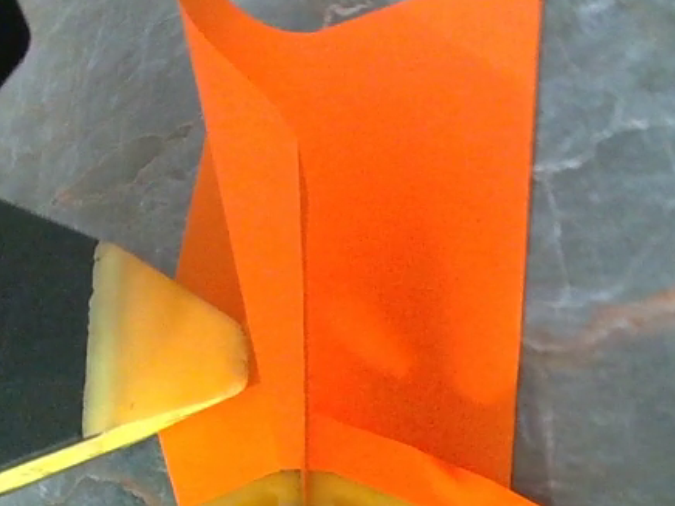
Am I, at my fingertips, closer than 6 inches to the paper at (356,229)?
Yep
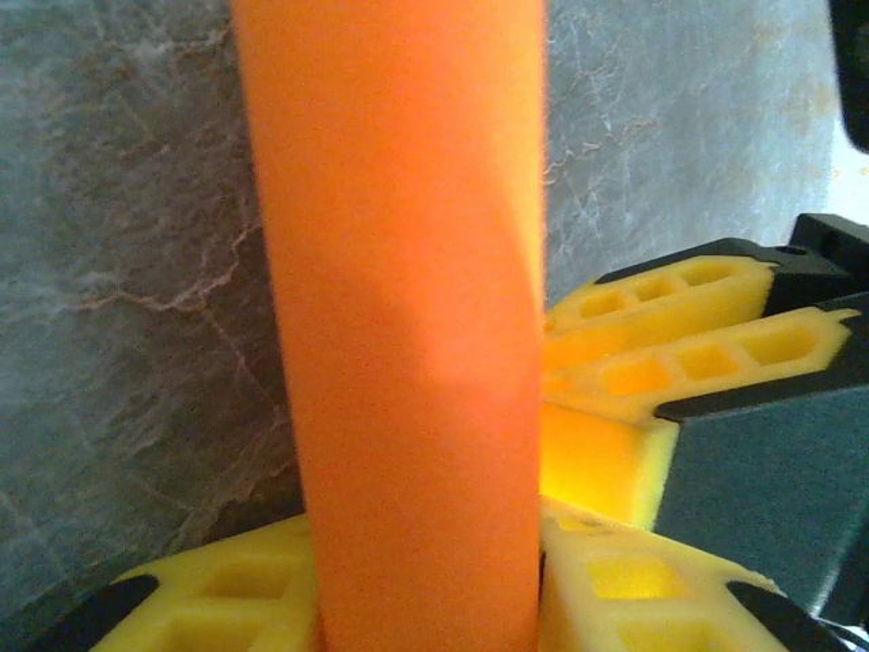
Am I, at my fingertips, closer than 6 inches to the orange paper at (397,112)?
Yep
